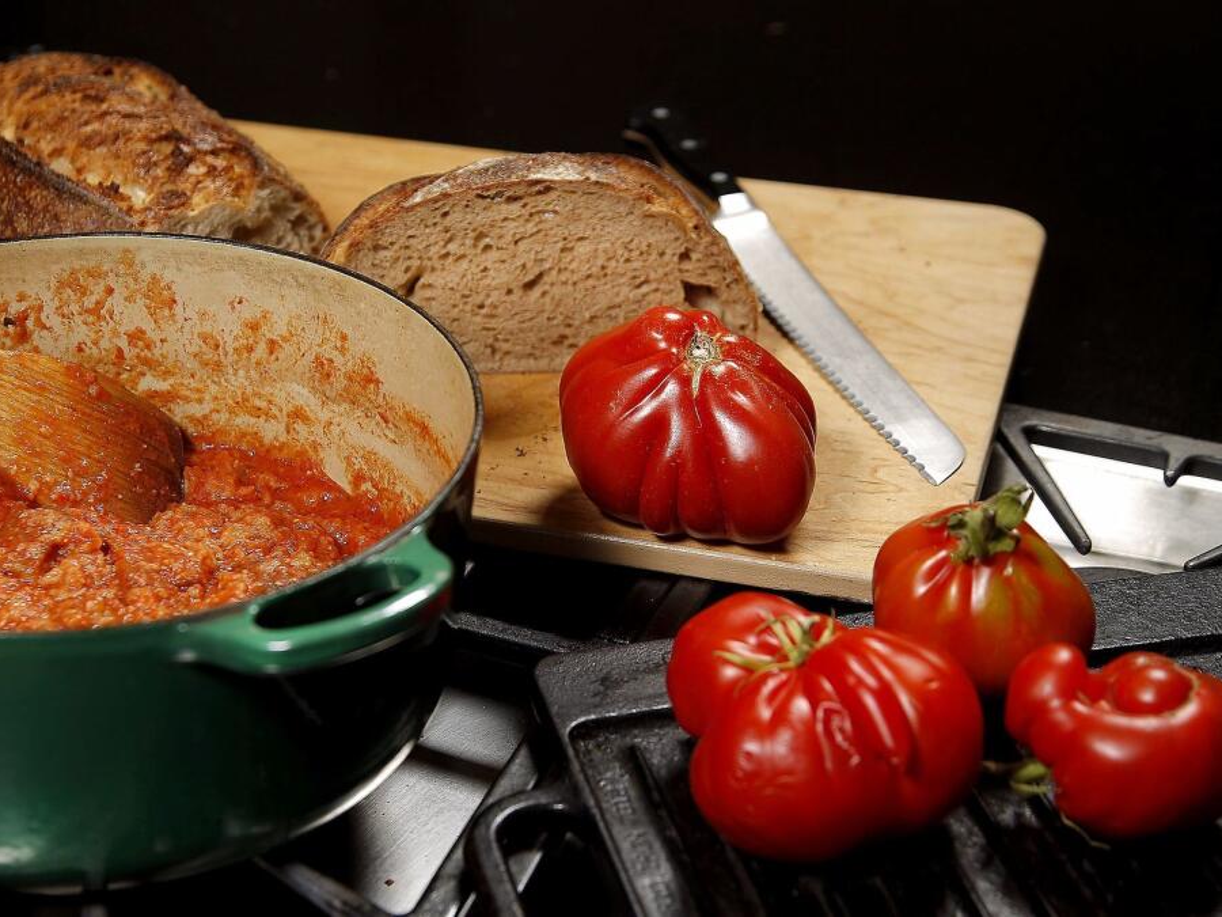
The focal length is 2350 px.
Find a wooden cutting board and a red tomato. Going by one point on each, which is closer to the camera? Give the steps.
Wooden cutting board: at (868, 268), depth ≈ 114.5 cm
Red tomato: at (819, 727), depth ≈ 74.0 cm
Compare the depths: 74.0 < 114.5
Answer: red tomato
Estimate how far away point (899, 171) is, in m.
1.436
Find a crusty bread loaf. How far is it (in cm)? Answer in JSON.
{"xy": [87, 156], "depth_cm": 107.3}
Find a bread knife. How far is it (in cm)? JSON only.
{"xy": [801, 300], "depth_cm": 109.8}
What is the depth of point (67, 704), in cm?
70.8
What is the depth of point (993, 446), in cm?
103.2
